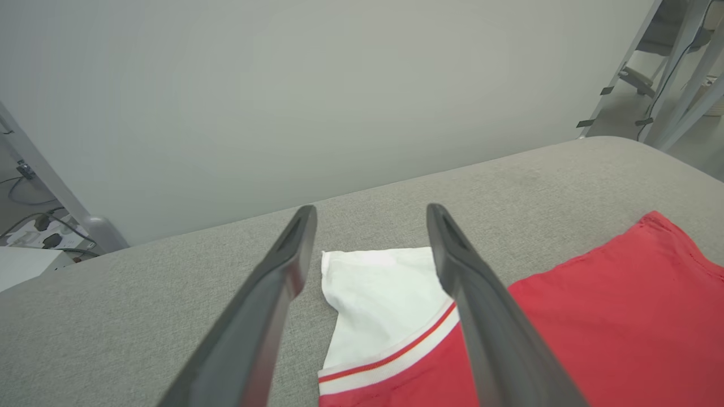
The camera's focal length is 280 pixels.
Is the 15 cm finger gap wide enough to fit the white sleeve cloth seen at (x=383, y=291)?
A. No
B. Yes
B. Yes
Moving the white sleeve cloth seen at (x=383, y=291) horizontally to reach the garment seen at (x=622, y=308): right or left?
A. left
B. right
B. right
